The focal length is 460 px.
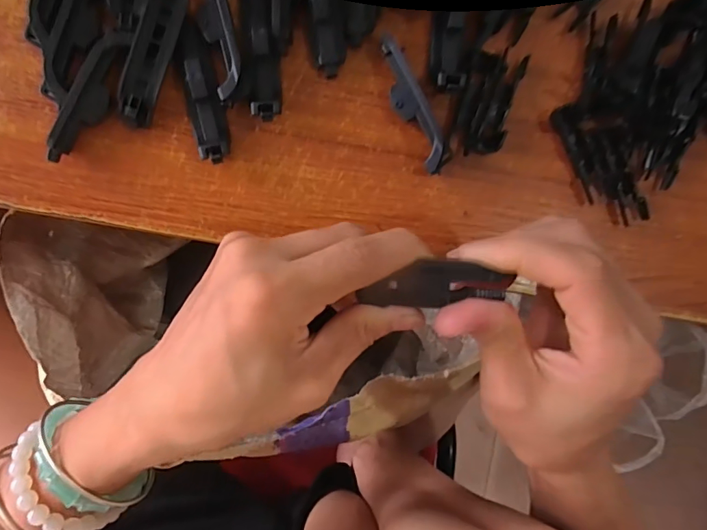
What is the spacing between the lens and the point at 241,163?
242 millimetres

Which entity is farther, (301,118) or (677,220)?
(677,220)

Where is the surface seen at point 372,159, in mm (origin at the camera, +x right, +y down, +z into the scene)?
(10, -58, 253)

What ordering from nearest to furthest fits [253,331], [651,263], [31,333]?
1. [253,331]
2. [31,333]
3. [651,263]

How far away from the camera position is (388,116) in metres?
0.254

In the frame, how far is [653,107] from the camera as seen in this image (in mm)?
269

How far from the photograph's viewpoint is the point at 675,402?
70.9 centimetres

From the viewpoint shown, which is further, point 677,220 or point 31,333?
point 677,220

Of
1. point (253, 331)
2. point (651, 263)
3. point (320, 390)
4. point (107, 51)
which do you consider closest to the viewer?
point (253, 331)

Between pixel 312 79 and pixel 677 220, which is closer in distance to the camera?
pixel 312 79

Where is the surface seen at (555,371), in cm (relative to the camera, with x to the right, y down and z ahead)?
(7.6, 4.0, 18.1)

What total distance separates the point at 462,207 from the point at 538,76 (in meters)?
0.085

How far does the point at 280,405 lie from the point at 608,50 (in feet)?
0.849

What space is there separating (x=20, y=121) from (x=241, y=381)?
19.3cm

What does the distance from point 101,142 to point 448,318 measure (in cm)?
19.7

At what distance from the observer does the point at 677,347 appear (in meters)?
0.682

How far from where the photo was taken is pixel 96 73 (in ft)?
0.707

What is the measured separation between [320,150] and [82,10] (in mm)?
137

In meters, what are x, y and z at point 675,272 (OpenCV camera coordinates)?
(0.184, 0.004, 0.282)

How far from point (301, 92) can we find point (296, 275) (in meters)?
0.137

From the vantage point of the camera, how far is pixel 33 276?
264 millimetres

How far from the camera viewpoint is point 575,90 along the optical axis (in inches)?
10.51

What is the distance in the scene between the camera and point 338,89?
0.248 meters
